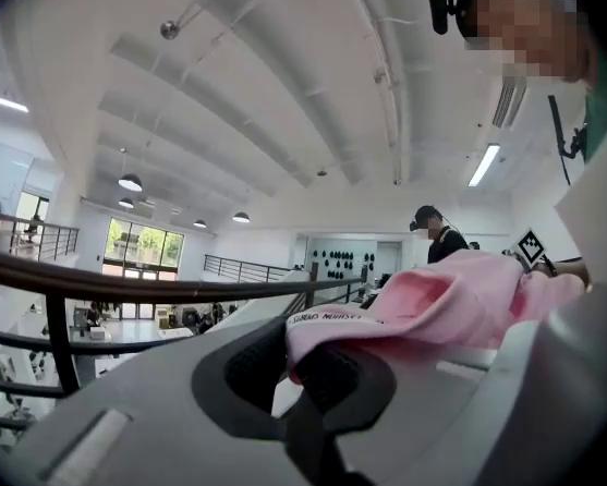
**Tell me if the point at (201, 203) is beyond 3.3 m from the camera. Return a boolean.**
true

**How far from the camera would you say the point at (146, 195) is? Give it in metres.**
~4.149 m

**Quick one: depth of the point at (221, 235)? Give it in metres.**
~6.680 m

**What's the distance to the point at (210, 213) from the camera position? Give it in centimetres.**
~630.9 cm

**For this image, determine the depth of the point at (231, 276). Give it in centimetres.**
~587.2 cm

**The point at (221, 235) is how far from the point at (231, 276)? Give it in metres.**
~1.980 m

